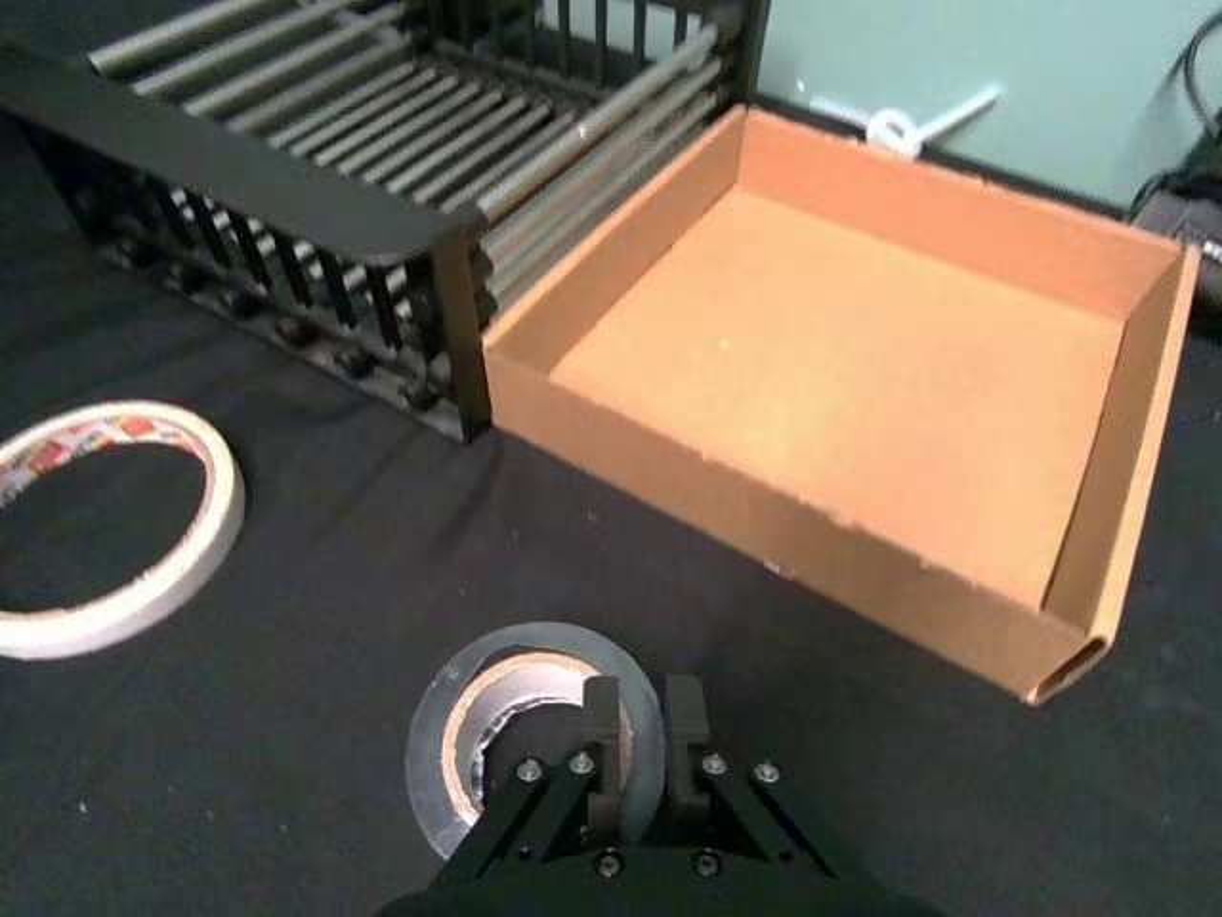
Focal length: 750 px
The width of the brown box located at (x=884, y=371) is 20 centimeters.
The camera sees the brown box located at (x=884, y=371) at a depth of 30 centimeters.
